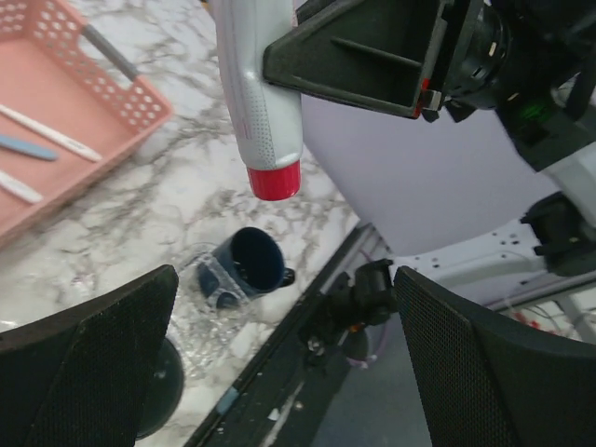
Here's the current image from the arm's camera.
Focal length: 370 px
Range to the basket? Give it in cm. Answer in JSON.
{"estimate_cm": 48.2}
